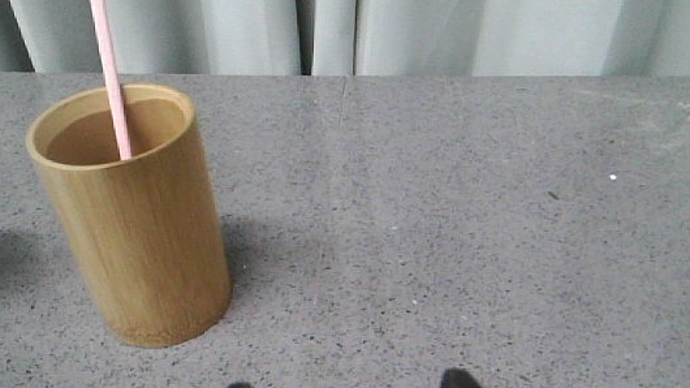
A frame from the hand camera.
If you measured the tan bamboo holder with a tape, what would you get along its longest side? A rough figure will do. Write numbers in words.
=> fifteen centimetres
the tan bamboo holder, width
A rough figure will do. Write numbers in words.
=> eight centimetres
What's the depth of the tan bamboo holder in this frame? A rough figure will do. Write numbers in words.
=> thirty-one centimetres
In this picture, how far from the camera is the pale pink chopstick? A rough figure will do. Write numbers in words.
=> thirty-four centimetres
